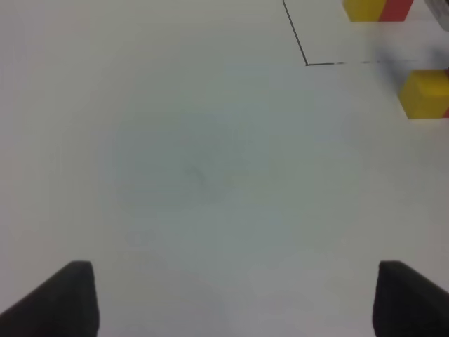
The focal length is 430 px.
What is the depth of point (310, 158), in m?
0.453
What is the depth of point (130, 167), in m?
0.440
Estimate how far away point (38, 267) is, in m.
0.377
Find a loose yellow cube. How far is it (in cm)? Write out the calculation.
Location: (424, 93)
Endpoints: (423, 70), (423, 119)
Span in the image = 119 − 70 = 49 px
Real span ≈ 5.4 cm
Distance = focal length × real span ÷ span in the image = 430 × 5.4 ÷ 49 = 47.4 cm
